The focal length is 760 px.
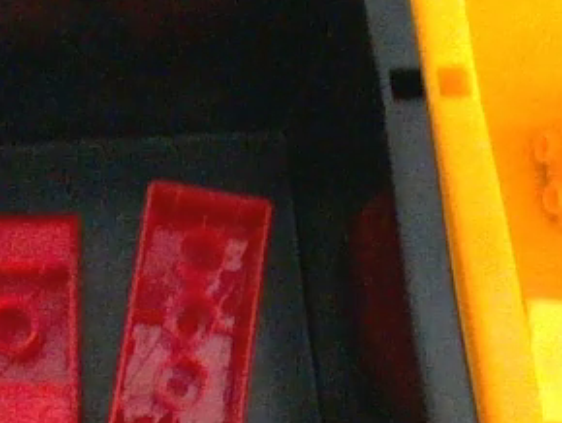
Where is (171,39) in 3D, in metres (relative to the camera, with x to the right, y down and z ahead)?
(-0.024, -0.038, 0.172)

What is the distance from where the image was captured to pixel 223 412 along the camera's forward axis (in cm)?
18.0

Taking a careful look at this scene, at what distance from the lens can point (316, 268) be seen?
0.659 feet

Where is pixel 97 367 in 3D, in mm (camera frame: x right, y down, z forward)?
(-49, 41, 197)

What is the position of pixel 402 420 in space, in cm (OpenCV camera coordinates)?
(2.4, 4.1, 14.7)

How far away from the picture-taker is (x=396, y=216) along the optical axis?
0.146 metres

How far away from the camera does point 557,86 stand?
21.7 centimetres

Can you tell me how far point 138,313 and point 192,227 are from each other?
26mm

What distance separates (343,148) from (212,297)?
0.160 feet

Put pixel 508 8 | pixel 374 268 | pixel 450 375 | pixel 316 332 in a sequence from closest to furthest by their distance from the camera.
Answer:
pixel 450 375
pixel 374 268
pixel 508 8
pixel 316 332

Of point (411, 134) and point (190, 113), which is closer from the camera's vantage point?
point (411, 134)

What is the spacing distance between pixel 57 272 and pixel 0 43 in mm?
54

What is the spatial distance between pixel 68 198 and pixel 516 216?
0.132 m

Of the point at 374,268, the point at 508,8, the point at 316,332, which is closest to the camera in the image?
the point at 374,268

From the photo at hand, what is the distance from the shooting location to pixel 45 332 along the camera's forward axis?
17.9 cm

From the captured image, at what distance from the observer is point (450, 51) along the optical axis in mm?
158

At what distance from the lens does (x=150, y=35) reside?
169 mm

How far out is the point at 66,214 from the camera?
0.685 ft

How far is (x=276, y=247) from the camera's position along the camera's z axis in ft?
0.713

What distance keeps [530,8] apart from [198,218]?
0.300 feet

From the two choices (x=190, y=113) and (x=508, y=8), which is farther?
(x=190, y=113)

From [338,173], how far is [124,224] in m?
0.066

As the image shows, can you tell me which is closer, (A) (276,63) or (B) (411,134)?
(B) (411,134)
